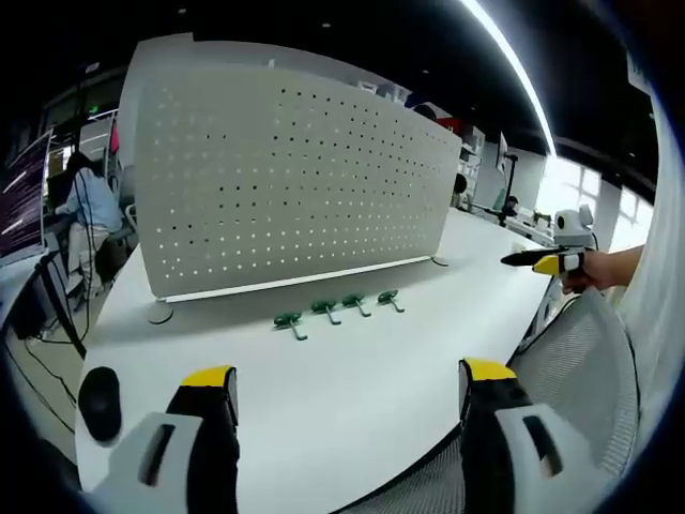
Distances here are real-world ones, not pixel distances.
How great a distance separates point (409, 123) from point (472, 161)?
4609mm

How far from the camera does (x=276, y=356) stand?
0.261 meters

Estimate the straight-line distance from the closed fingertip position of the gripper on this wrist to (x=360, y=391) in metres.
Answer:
0.147

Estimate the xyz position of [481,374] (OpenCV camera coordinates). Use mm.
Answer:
(59, 49, 77)

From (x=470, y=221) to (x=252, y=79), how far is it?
1671 mm

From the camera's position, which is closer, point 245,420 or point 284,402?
point 245,420

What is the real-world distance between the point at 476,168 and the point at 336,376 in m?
5.156

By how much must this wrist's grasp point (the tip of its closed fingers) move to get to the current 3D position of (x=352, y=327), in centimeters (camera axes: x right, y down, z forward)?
(1.2, 4.8, 21.1)

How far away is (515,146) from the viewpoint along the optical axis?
3782 millimetres

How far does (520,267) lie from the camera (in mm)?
738

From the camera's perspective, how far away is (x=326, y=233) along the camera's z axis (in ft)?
1.366

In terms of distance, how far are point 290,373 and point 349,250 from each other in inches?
11.13

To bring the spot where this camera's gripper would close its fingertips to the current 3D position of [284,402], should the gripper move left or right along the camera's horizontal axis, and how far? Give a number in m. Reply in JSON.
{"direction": "left", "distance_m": 0.064}

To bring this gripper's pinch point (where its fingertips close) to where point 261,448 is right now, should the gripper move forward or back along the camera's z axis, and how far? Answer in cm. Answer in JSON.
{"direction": "forward", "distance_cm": 2.3}

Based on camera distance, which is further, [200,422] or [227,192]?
[227,192]

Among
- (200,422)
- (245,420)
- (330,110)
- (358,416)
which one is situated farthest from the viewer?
(330,110)

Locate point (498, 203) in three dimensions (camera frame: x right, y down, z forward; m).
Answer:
(1.507, -0.578, 1.824)

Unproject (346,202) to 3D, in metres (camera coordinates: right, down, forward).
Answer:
(0.000, -0.110, 0.410)

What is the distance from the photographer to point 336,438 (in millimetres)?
173

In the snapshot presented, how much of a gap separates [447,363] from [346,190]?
33.5cm

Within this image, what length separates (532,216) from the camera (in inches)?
111.20

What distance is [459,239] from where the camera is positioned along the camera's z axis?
0.937m

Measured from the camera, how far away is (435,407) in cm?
21.3

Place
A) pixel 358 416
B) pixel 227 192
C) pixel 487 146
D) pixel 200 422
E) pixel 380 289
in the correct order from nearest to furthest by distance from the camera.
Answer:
pixel 200 422
pixel 358 416
pixel 227 192
pixel 380 289
pixel 487 146

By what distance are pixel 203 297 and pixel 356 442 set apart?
0.324 m

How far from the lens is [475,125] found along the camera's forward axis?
12.178ft

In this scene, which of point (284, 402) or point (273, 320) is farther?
point (273, 320)
